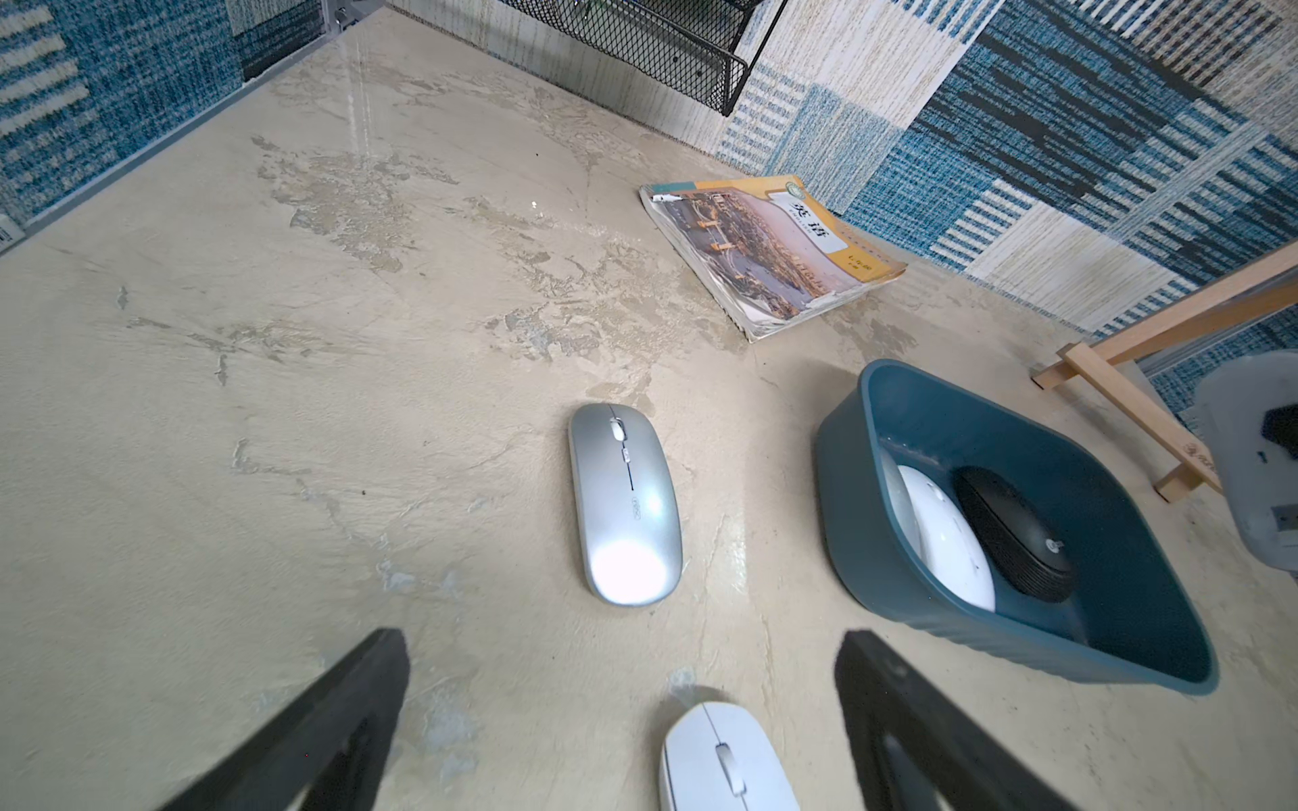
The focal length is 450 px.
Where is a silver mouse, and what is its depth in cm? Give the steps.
Location: (629, 519)
Edges: (615, 405), (638, 605)
Span in pixels = √((638 − 615)² + (605 − 405)²) = 201 px
True span ≈ 10.3 cm
Distance from the camera = focal length × true span / span in pixels = 450 × 10.3 / 201 = 23.1 cm
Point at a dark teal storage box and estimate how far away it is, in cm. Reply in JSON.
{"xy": [1124, 632], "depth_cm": 31.6}
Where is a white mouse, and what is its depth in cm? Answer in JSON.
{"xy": [718, 767], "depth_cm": 18.7}
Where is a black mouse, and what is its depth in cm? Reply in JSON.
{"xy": [1025, 550], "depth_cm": 31.8}
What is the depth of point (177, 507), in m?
0.19
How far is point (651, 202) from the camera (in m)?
0.42
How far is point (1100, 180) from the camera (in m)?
0.54
